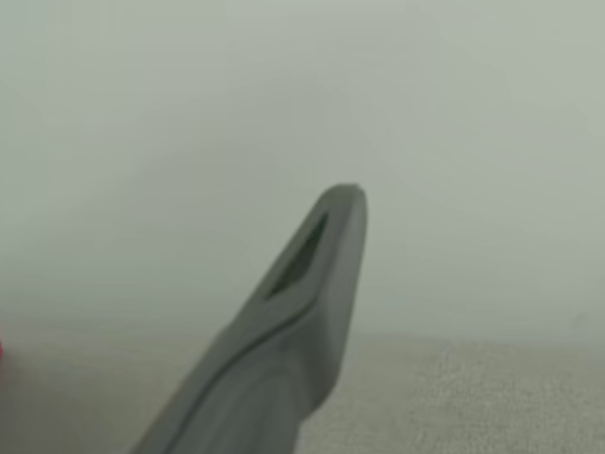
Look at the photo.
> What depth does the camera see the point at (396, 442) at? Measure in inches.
about 13.1 inches
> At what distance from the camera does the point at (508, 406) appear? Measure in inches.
about 13.6 inches
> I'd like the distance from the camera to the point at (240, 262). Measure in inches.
about 26.1 inches
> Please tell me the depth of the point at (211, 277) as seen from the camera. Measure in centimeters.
about 68.3 centimeters
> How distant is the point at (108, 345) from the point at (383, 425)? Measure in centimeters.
about 19.6 centimeters
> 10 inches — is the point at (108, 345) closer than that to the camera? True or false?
false
